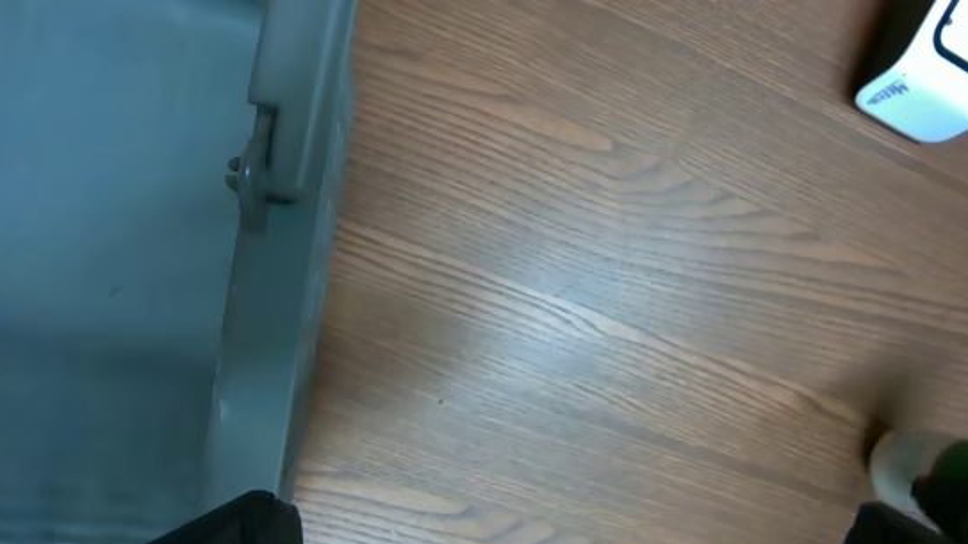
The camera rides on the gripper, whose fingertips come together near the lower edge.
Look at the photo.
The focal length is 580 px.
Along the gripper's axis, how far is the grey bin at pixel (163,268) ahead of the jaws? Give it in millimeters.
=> ~266 millimeters
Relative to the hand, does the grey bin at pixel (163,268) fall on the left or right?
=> left
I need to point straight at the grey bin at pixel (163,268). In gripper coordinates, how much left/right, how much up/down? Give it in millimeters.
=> 253 millimeters left, then 55 millimeters down
